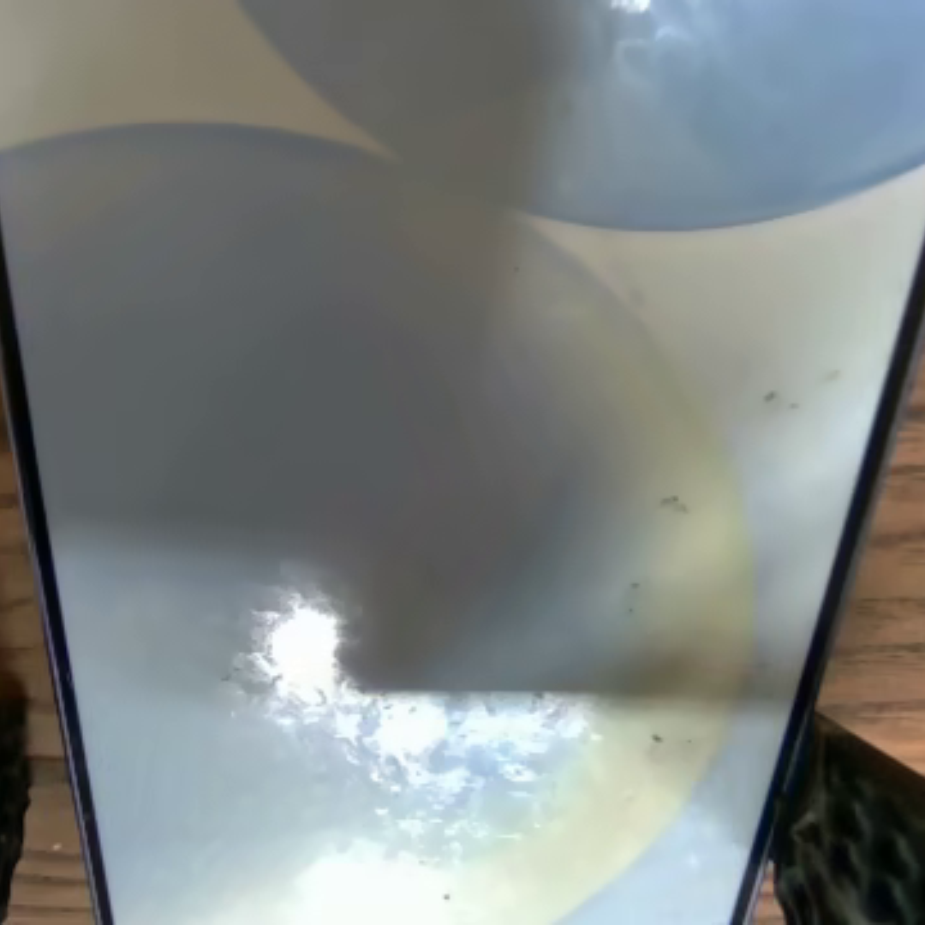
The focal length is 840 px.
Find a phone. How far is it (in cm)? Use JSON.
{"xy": [461, 268], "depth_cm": 7.1}
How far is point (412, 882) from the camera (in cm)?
9.7
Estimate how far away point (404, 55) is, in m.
0.064
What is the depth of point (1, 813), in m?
0.089
